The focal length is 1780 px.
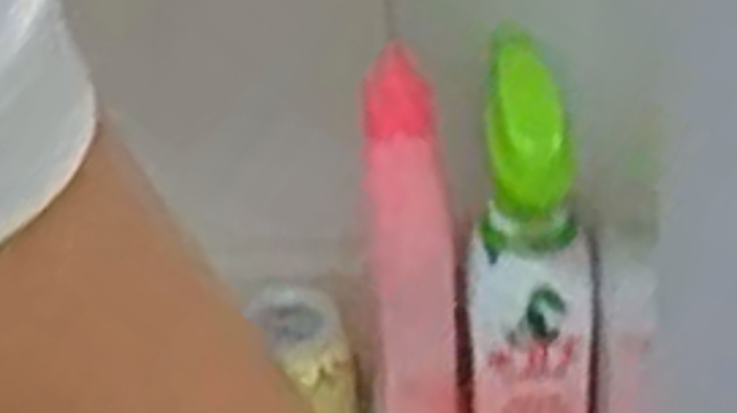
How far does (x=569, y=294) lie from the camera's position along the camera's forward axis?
81.1 centimetres

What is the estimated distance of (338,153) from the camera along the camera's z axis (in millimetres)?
837

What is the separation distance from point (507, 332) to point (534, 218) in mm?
60

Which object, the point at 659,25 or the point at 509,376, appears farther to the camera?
the point at 509,376

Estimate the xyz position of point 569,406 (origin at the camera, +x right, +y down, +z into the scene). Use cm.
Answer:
(9.4, 9.4, 82.8)

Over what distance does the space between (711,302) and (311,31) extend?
0.223 meters

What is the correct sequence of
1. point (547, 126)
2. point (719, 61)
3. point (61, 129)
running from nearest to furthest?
point (61, 129) → point (719, 61) → point (547, 126)

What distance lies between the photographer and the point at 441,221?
820mm

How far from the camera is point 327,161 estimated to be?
84.2 cm

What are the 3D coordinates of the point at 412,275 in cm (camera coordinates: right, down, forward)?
(2.1, 3.3, 84.2)

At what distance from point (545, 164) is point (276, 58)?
0.456 ft

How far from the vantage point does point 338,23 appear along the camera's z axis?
81.5 centimetres

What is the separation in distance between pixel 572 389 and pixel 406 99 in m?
0.156

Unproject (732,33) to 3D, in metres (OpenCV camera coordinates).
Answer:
(0.141, -0.067, 0.684)

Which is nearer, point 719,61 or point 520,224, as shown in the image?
point 719,61

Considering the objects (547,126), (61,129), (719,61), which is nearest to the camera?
(61,129)

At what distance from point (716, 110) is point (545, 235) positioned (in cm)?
10.8

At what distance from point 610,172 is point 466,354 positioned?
11.1cm

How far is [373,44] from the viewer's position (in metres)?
0.816

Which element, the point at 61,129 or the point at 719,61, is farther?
the point at 719,61

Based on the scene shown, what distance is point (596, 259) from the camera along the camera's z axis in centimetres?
83.8

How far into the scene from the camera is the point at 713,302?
82.3cm

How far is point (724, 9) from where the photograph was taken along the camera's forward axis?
685 mm
